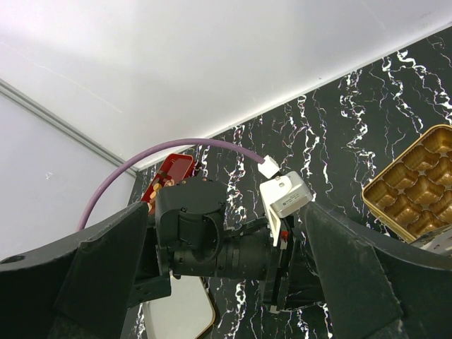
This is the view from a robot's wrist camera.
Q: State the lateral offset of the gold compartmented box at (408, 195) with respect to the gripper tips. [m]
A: About 0.304 m right, I think.
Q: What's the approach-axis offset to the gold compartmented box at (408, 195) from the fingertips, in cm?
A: Approximately 18.4 cm.
